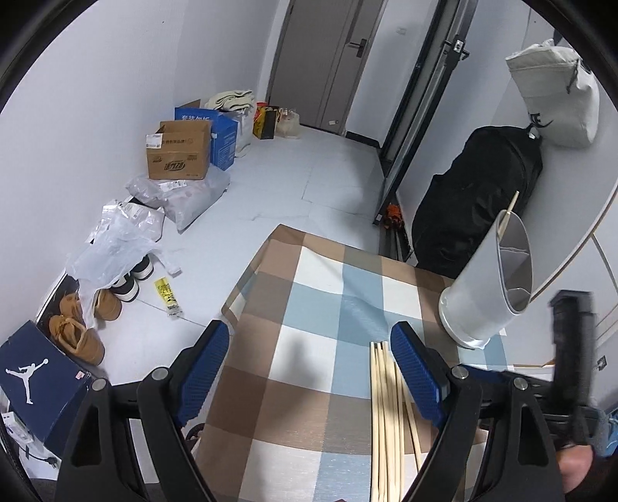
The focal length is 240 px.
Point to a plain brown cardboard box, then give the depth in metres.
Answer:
[177,154], 0.774 metres

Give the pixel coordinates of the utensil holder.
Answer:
(491,281)

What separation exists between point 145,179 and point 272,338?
959 millimetres

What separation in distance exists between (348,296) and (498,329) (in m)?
0.222

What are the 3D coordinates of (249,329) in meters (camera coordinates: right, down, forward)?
(-0.061, 0.068, 0.236)

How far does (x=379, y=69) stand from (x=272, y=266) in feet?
7.645

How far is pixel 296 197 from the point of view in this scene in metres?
1.179

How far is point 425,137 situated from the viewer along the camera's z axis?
1052 mm

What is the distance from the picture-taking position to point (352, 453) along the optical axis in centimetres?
17.0

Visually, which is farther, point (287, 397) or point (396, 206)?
point (396, 206)

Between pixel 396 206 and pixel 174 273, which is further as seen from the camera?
pixel 396 206

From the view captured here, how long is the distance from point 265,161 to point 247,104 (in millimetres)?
403

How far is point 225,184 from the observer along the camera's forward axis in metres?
1.034

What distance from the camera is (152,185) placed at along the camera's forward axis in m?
0.793

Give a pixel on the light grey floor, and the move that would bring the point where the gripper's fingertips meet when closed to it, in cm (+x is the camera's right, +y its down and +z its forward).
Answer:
(309, 167), offset (0.8, -66.5, 133.1)

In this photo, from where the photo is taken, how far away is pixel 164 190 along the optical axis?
80.1 cm

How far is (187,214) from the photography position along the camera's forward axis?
81.3cm

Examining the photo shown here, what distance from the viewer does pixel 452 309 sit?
28.6 centimetres

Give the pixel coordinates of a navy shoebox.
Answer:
(43,382)

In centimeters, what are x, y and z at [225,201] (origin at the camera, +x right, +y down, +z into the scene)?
(-37.8, -28.6, 102.6)
